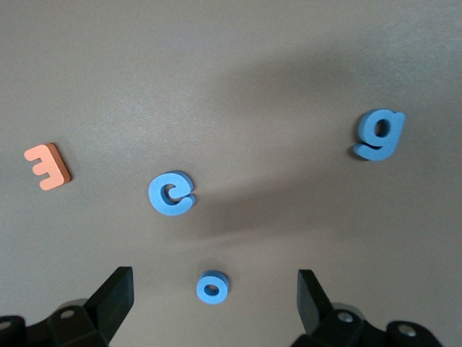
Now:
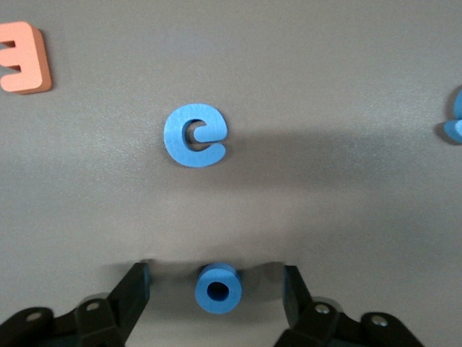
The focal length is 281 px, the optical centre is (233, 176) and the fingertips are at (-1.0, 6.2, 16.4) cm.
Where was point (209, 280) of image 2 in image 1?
[204, 284]
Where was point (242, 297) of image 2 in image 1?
[229, 291]
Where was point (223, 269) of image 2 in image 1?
[213, 276]
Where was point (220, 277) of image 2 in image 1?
[211, 281]
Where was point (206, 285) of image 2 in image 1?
[203, 287]
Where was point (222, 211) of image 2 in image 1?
[202, 240]
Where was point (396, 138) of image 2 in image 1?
[321, 163]
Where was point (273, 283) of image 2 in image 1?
[250, 278]
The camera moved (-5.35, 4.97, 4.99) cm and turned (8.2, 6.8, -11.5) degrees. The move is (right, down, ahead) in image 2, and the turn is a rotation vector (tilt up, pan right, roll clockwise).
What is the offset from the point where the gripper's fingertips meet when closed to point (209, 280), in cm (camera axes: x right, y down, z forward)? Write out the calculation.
Match in image 1: (204, 284)
Lens distortion: small
Corrected for the turn = (204, 284) rotated by (-8.2, -6.8, 11.5) degrees = (139, 324)
Parallax in x = 139 - 209 = -70 px
Pixels from centre = 139 - 233 = -94 px
Depth = (focal length · move right - pixels from centre · move ahead) / parallax = (281 · (-5.35) - (-94) · 4.99) / (-70) = (-1503.35 - (-469.06)) / (-70) = -1034.29 / (-70) = 14.8 cm
Right of the camera = (x - centre x) · depth / focal length = (209 - 233) · 14.8 / 281 = -1.3 cm
Down from the camera = (y - centre y) · depth / focal length = (280 - 176) · 14.8 / 281 = 5.5 cm
From the fingertips = (right, down, depth) - fingertips = (-1.3, 5.5, 14.8) - (-1.0, 6.2, 16.4) = (-0.3, -0.7, -1.6) cm
Between the fingers? yes
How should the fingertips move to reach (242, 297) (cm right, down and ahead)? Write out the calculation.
Match in image 1: (229, 291)
Lens distortion: small
Corrected for the turn = (229, 291) rotated by (-8.2, -6.8, 11.5) degrees = (165, 336)
Parallax in x = 165 - 242 = -77 px
Pixels from centre = 165 - 233 = -68 px
Depth = (focal length · move right - pixels from centre · move ahead) / parallax = (281 · (-5.35) - (-68) · 4.99) / (-77) = (-1503.35 - (-339.32)) / (-77) = -1164.03 / (-77) = 15.1 cm
Right of the camera = (x - centre x) · depth / focal length = (242 - 233) · 15.1 / 281 = 0.5 cm
Down from the camera = (y - centre y) · depth / focal length = (297 - 176) · 15.1 / 281 = 6.5 cm
From the fingertips = (right, down, depth) - fingertips = (0.5, 6.5, 15.1) - (-1.0, 6.2, 16.4) = (1.5, 0.3, -1.3) cm
Between the fingers? yes
